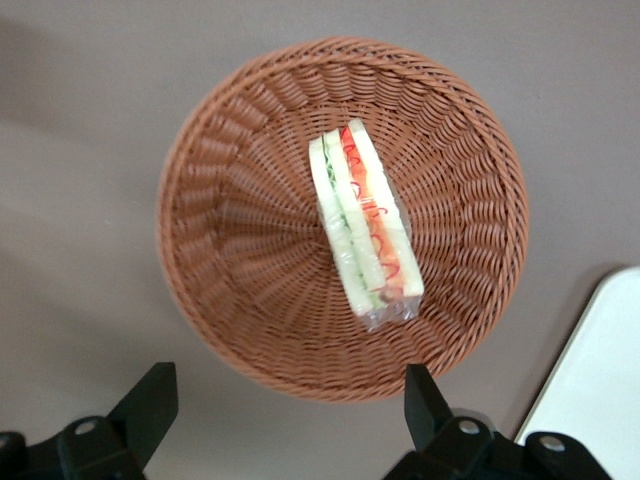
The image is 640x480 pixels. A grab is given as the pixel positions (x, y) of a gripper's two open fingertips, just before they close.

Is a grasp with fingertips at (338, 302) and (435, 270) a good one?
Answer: Yes

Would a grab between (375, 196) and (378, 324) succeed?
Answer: No

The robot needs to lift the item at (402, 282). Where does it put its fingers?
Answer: [[313, 240], [412, 199]]

